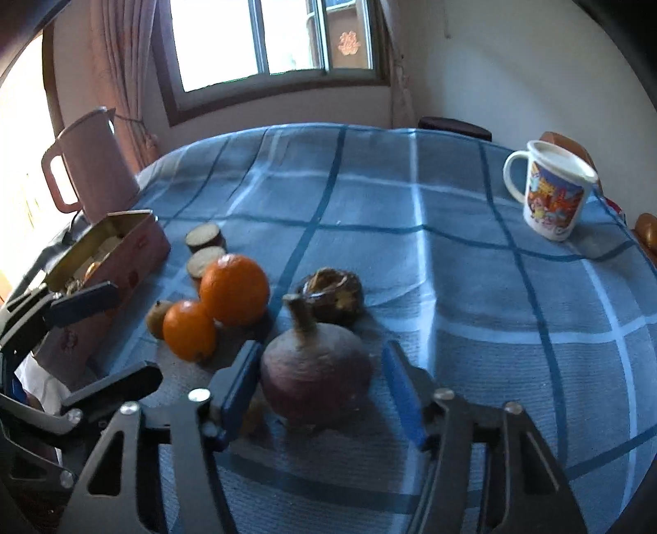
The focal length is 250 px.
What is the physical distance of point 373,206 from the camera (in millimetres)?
255

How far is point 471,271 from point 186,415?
0.680ft

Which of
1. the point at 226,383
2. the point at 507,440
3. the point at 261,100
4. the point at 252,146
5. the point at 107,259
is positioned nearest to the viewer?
the point at 507,440

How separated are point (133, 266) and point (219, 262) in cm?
13.1

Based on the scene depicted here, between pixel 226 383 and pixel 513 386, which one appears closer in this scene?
pixel 226 383

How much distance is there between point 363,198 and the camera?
0.876ft

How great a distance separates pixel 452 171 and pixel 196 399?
0.350 m

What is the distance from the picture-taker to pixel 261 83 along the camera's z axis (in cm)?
109.4

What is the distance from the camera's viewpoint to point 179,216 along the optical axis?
0.300 m

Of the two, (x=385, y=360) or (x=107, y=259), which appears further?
(x=107, y=259)

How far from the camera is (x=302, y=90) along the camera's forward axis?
4.083 ft

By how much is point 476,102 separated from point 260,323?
8.266 ft

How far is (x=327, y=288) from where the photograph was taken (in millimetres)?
149

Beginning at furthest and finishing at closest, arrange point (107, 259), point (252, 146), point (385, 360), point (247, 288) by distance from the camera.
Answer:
1. point (252, 146)
2. point (107, 259)
3. point (247, 288)
4. point (385, 360)

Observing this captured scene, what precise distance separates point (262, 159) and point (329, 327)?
1.074ft

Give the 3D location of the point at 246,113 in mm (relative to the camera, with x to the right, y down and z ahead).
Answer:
(-403, -911, 1104)

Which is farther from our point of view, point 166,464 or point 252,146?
point 252,146

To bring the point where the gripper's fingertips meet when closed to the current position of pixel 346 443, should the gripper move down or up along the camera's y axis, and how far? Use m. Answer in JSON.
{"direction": "down", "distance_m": 0.044}

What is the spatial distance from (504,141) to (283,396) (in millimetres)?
2529

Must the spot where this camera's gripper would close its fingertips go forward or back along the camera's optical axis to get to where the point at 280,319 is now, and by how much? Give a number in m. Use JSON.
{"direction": "forward", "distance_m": 0.036}

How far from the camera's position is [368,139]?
1.026 ft

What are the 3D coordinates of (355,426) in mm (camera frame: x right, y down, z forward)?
(18, 73, 112)

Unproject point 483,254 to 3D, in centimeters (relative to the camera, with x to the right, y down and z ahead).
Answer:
(14.6, -2.4, 19.1)

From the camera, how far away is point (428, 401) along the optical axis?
70mm

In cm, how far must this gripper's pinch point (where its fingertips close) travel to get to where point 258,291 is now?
5.4

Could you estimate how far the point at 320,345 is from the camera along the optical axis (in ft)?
0.321

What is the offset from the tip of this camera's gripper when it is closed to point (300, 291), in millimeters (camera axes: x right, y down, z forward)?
(-14, -30, 26)
